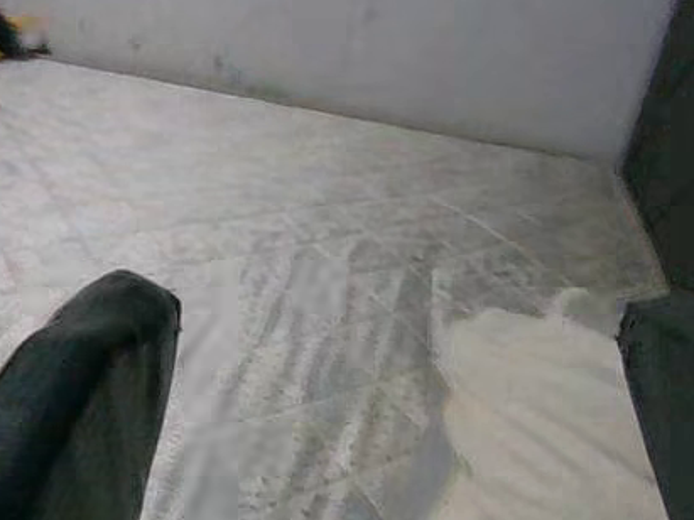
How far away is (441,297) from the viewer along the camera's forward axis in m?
0.876

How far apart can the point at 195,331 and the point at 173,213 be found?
281mm

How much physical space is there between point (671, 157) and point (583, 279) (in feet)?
0.843

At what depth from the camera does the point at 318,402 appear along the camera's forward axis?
685 mm

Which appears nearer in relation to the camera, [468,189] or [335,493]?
[335,493]

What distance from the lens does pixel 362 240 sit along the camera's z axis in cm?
98.3

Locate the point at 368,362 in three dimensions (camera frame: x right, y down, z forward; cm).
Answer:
(2.4, 11.2, 74.8)

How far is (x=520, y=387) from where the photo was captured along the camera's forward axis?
48.5cm

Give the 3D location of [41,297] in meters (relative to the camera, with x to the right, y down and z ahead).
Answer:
(-0.345, 0.043, 0.775)

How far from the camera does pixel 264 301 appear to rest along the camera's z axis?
82.4cm

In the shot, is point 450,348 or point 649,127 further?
point 649,127

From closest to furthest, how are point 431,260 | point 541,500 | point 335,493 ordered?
1. point 541,500
2. point 335,493
3. point 431,260

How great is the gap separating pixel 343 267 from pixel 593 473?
528 mm

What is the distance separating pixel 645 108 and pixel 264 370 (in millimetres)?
894

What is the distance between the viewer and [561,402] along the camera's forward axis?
47.1 cm

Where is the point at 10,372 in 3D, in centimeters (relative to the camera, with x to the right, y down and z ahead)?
(-3.4, 1.1, 6.8)

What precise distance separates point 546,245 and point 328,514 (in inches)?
23.88

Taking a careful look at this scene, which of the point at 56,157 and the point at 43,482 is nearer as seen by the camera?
the point at 43,482

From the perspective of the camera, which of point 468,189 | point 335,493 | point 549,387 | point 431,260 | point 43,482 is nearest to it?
point 43,482

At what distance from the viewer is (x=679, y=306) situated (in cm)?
9.4

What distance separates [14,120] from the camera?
1205 mm

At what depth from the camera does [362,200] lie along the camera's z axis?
3.603 feet

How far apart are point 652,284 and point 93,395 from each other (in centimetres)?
100.1
